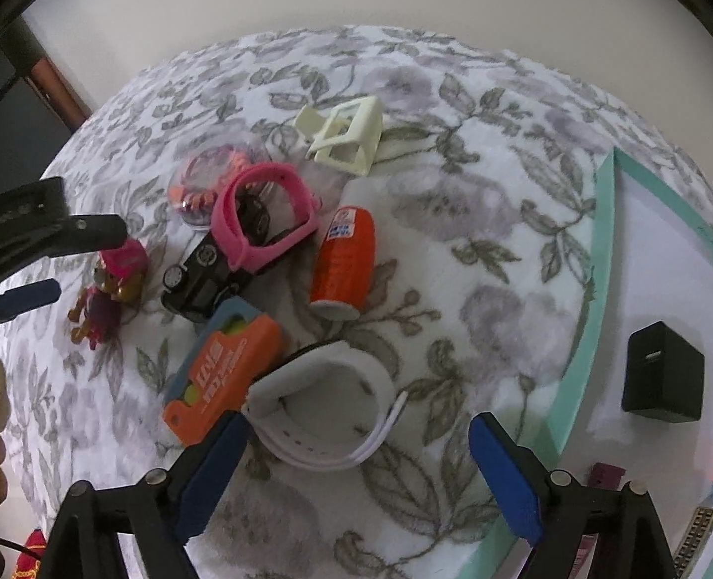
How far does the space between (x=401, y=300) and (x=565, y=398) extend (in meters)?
0.087

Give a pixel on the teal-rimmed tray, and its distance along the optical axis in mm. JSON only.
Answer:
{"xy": [594, 255], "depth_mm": 131}

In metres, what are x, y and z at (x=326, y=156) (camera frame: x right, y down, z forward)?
(-0.018, -0.081, 0.174)

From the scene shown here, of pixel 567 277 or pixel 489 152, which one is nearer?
pixel 567 277

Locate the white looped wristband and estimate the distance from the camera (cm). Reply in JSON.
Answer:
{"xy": [322, 404], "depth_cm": 12.7}

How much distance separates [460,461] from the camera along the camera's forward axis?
11.0 cm

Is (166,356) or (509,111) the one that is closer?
(166,356)

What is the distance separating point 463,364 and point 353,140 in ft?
0.414

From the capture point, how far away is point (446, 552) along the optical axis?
3.64 inches

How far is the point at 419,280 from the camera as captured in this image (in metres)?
0.146

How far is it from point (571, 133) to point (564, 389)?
0.208 meters

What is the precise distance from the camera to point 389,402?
11.1cm

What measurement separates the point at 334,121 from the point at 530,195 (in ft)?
0.420

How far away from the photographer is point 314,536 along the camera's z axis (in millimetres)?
102

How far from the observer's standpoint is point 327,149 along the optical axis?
0.565ft

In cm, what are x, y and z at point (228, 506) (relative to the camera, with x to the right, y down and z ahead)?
(-6.3, 10.2, 11.0)

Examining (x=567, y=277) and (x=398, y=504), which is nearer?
(x=398, y=504)

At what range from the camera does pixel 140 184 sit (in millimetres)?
217

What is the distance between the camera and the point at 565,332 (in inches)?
4.97
